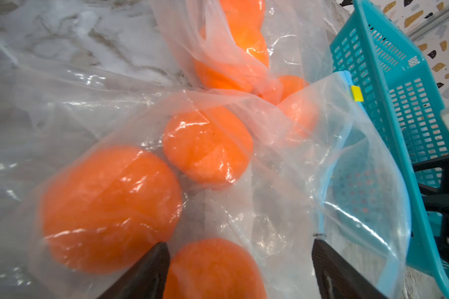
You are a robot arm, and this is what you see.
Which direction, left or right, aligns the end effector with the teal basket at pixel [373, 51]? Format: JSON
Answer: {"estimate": "right"}
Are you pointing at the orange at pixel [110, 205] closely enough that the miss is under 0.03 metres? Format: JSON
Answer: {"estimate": false}
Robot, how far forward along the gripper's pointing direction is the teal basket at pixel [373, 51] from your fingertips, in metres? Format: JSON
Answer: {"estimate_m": 0.170}
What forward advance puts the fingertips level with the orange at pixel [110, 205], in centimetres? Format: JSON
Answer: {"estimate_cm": 0.7}
